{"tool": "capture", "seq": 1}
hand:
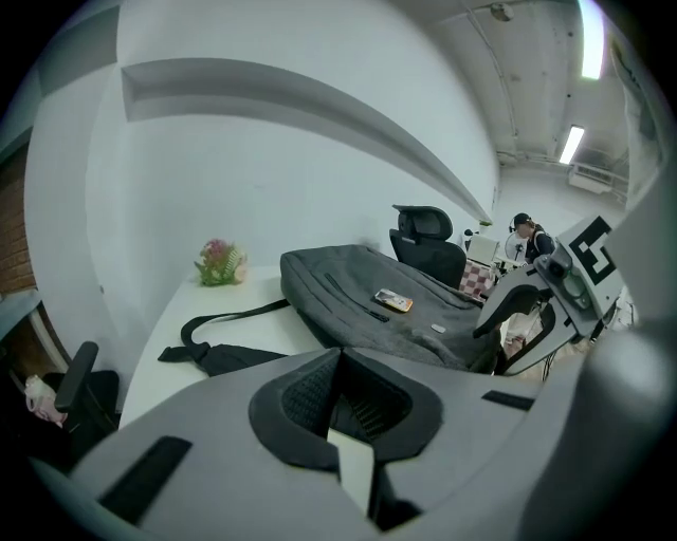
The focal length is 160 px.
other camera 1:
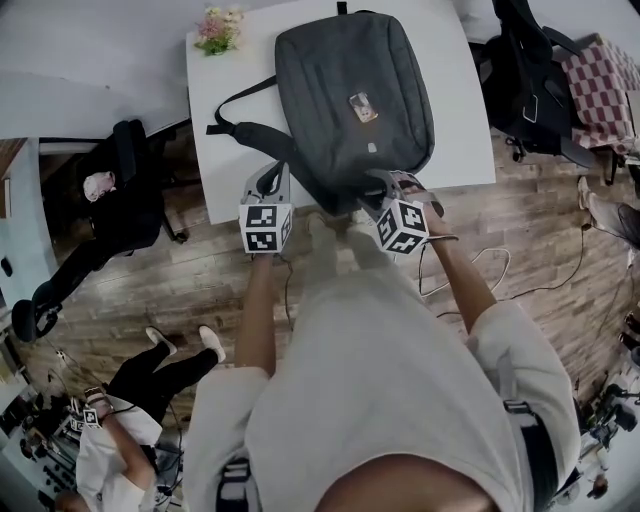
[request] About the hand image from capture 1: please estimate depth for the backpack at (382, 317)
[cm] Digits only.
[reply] 24.5
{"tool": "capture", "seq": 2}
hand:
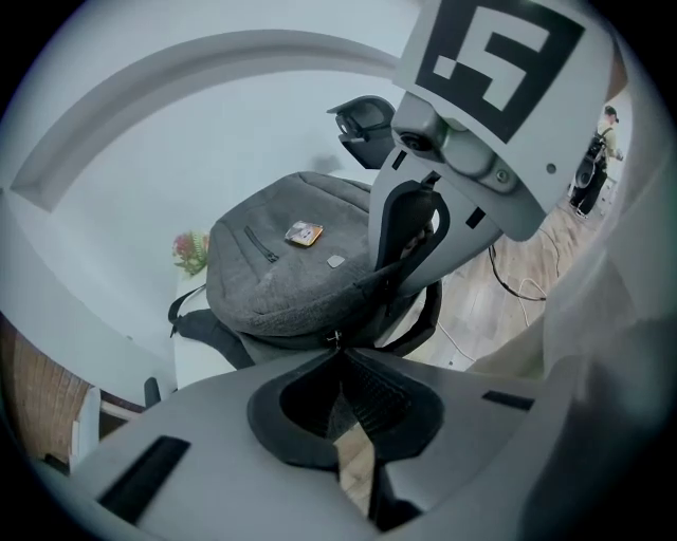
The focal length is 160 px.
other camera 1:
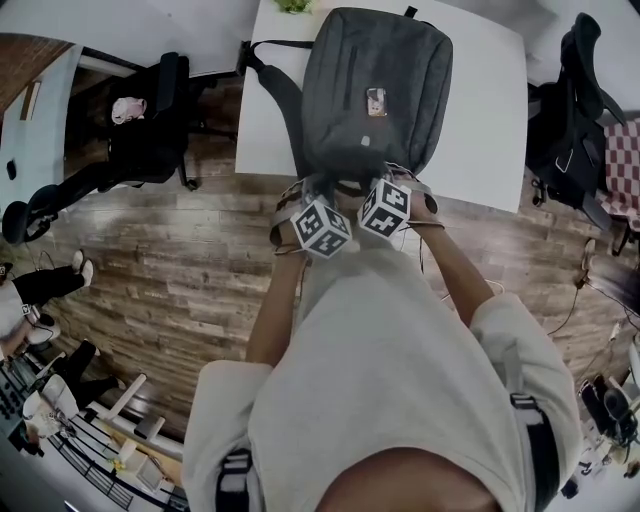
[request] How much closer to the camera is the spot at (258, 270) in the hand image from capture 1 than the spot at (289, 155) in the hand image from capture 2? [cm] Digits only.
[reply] 22.8
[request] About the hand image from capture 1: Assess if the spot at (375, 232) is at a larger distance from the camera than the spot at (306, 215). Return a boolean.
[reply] True
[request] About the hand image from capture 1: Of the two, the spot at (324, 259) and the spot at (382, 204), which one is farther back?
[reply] spot at (382, 204)
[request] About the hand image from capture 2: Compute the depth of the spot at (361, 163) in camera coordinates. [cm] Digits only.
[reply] 85.4
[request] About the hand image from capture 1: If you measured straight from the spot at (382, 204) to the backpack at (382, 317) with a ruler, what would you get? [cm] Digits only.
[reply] 90.1
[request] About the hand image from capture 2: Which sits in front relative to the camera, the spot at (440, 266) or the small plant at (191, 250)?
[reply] spot at (440, 266)
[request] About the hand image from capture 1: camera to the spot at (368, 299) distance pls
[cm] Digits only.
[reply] 30.5
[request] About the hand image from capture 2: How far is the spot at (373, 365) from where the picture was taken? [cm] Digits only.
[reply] 7.8
